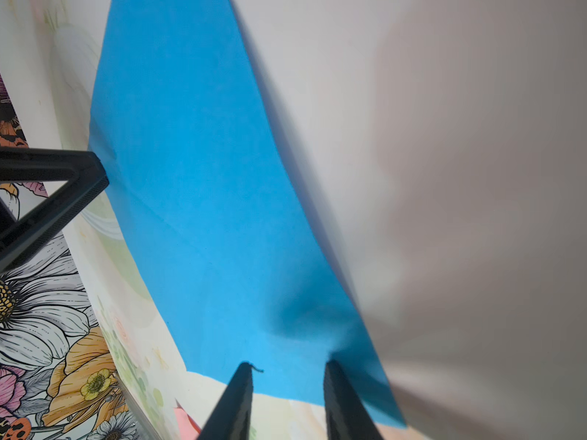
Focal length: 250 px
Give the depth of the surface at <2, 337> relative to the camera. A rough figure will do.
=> 42 cm
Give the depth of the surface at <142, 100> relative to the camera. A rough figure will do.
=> 11 cm
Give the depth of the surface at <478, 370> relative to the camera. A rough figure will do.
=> 6 cm
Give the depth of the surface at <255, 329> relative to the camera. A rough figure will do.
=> 11 cm
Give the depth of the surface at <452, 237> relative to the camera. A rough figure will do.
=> 6 cm
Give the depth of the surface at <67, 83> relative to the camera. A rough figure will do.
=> 17 cm
